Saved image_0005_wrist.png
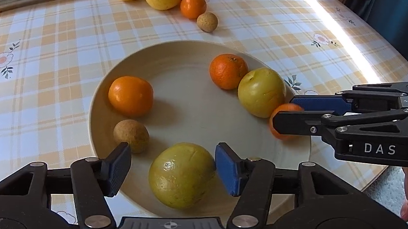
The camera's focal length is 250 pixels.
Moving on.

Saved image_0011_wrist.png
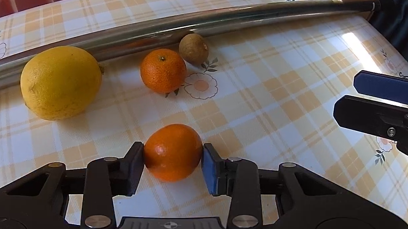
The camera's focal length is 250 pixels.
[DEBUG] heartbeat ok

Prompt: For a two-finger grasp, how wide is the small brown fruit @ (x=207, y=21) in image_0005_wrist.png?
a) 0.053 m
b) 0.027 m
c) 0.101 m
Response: b

